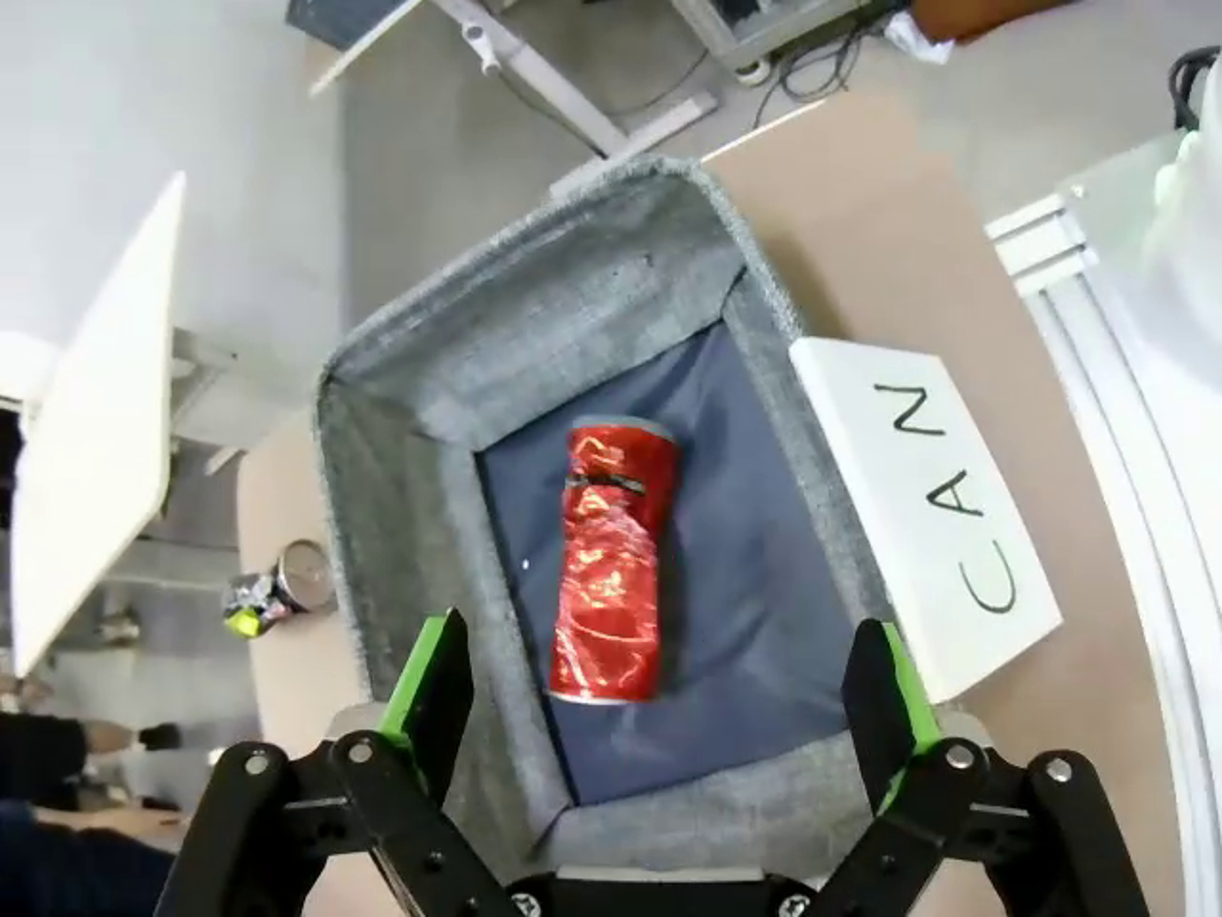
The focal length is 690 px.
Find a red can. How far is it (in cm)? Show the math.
Position in the image: (617, 558)
Edges: (600, 703), (625, 423)
Size in pixels = √((625 − 600)² + (703 − 423)²) = 281 px
Real size ≈ 14.1 cm
Distance from the camera = focal length × real size ÷ size in pixels = 690 × 14.1 ÷ 281 = 34.6 cm
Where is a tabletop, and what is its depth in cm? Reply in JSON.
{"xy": [879, 211], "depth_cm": 34.0}
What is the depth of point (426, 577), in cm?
38.3
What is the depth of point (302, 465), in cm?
58.3
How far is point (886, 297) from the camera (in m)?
0.332
